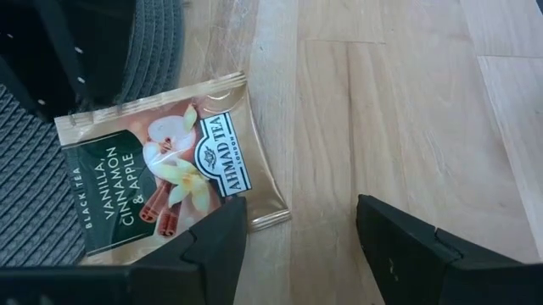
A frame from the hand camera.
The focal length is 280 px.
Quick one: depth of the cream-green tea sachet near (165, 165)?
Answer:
From where the picture was taken, the cream-green tea sachet near (165, 165) is about 10.7 cm away.
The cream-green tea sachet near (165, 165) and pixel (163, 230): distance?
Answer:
The 3D distance between the cream-green tea sachet near (165, 165) and pixel (163, 230) comes to 2.5 cm.
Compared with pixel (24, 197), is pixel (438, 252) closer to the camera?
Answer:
Yep.
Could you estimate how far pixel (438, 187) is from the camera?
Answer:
Along the camera's viewing axis, pixel (438, 187) is 11.8 cm out.
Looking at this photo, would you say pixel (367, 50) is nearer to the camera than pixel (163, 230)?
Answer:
Nope.
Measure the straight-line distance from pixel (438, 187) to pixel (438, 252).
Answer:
distance from pixel (438, 187) to pixel (438, 252) is roughly 6.6 cm
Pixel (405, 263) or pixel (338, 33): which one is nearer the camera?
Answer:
Of pixel (405, 263) and pixel (338, 33), the one in front from the camera's view is pixel (405, 263).
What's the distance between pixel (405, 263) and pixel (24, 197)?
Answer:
The vector from pixel (405, 263) to pixel (24, 197) has a length of 13.6 cm.
